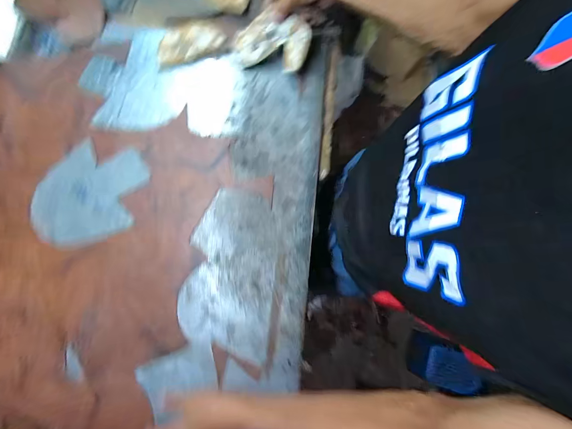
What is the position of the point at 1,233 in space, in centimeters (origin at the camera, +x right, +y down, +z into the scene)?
(-52.0, 3.6, 50.1)

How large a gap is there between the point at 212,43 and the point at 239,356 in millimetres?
615

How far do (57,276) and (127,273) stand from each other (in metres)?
0.120

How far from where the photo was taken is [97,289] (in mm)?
487

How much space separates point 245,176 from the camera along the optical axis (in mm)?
536

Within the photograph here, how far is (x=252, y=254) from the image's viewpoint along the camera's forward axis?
0.508 meters

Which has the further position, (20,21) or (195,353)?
(20,21)

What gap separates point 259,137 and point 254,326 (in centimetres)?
35.9

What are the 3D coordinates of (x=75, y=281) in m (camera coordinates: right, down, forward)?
(-0.374, 0.119, 0.487)

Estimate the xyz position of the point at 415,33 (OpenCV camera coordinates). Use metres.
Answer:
(0.199, -0.276, 0.419)

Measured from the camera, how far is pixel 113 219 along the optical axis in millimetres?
512

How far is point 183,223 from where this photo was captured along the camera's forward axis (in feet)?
1.726

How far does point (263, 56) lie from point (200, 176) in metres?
0.271

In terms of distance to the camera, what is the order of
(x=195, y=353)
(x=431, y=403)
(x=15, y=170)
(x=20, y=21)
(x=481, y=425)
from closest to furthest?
(x=481, y=425)
(x=431, y=403)
(x=195, y=353)
(x=15, y=170)
(x=20, y=21)

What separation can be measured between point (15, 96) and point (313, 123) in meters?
0.593

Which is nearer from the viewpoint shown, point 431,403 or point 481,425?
point 481,425

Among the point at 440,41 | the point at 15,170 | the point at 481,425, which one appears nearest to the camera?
the point at 481,425

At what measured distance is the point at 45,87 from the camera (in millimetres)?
562

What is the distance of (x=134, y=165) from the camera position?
52.0cm

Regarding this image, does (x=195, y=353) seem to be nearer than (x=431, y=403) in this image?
No

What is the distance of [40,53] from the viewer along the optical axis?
1.935ft

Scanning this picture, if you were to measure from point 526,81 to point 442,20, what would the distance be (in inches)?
10.76

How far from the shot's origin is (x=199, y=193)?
53.1 cm
